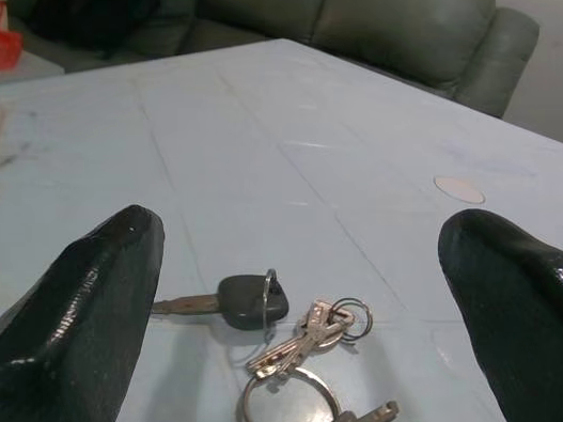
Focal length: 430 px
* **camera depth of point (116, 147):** 326 millimetres
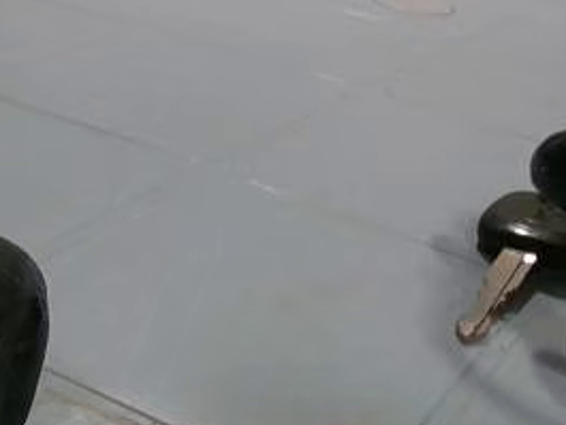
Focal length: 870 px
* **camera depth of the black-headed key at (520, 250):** 254 millimetres
